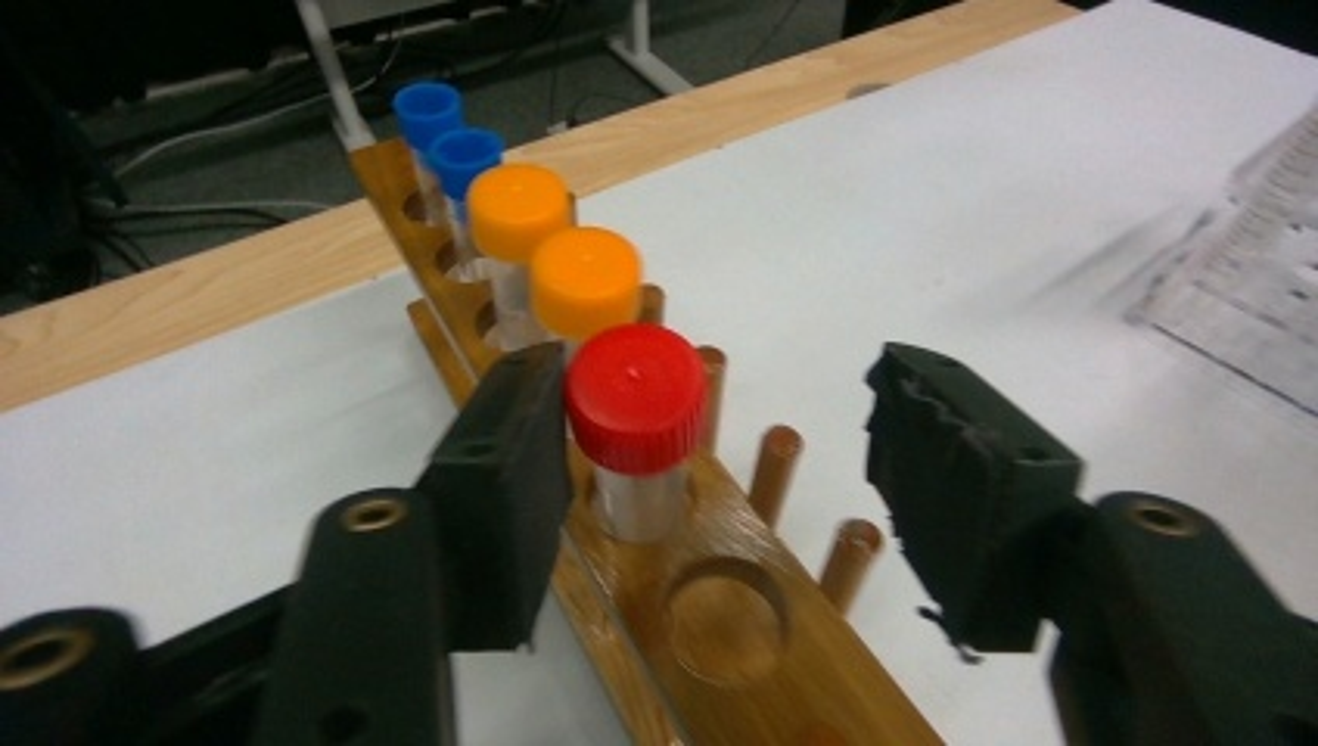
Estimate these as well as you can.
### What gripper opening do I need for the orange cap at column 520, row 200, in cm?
Best guess: 2.0 cm.

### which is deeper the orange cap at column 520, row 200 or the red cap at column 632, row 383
The orange cap is more distant.

